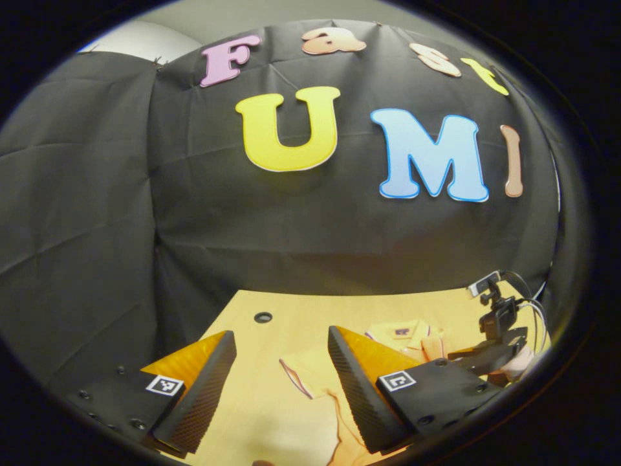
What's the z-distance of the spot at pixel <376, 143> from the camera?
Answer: 0.599 meters or so.
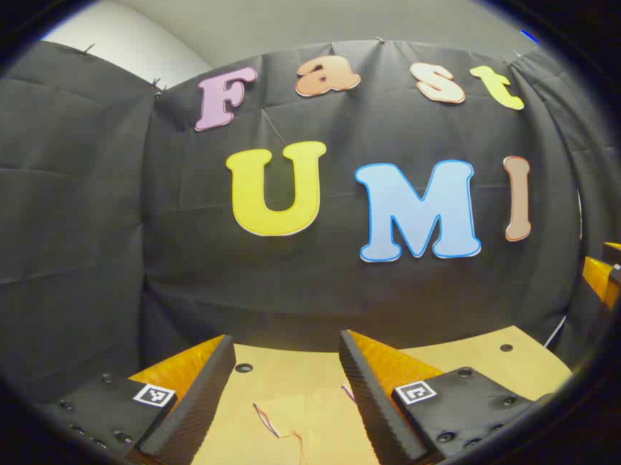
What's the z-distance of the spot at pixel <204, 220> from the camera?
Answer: 0.793 meters or so.
